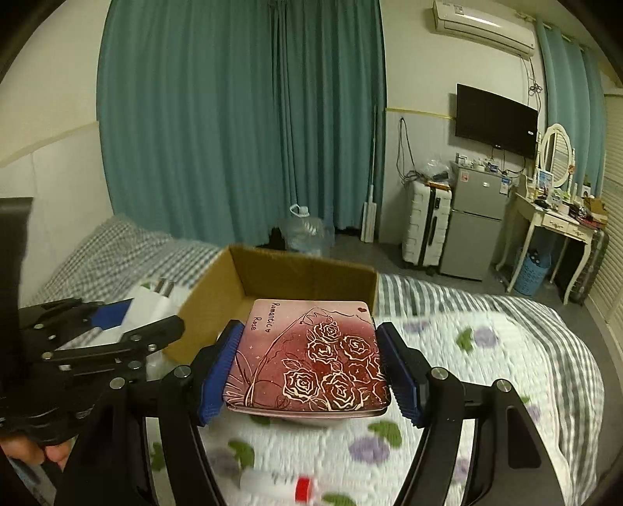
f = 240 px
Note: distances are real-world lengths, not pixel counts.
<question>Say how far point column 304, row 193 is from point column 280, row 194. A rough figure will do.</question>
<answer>0.2 meters</answer>
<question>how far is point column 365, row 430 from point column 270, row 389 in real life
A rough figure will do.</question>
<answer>0.2 meters</answer>
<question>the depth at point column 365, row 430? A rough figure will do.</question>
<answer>0.2 meters</answer>
